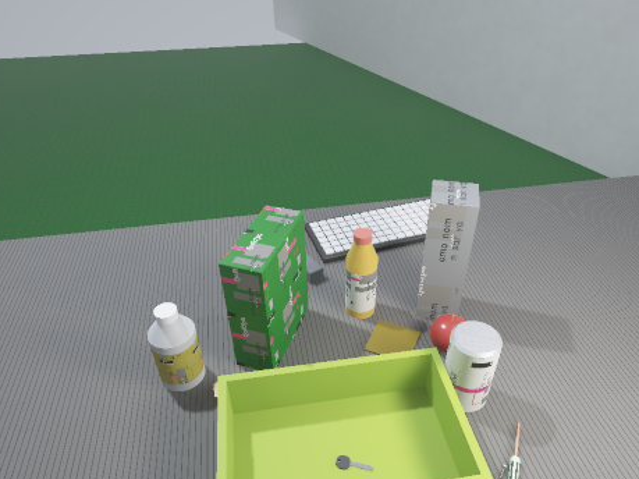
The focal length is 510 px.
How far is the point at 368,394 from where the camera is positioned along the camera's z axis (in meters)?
0.726

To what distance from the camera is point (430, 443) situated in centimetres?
66.1

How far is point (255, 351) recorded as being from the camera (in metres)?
0.748

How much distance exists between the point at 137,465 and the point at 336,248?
51.2 centimetres

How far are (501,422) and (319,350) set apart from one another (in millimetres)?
288

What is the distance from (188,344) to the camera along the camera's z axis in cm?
70.7

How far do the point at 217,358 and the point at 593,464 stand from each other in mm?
546

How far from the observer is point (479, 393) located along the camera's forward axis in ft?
2.211

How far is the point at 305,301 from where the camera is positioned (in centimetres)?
85.6

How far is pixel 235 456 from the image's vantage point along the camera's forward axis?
2.148 feet

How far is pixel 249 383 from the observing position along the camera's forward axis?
67.4 centimetres

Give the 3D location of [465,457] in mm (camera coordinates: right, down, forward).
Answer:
(175, 262, 594)

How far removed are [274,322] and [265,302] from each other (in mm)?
61

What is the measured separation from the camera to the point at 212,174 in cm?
282.3

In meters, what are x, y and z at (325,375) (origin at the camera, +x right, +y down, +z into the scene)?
(0.007, 0.186, 0.687)

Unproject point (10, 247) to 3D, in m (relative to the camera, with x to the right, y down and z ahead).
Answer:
(-0.618, 0.018, 1.048)

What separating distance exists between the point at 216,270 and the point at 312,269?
7.36 inches
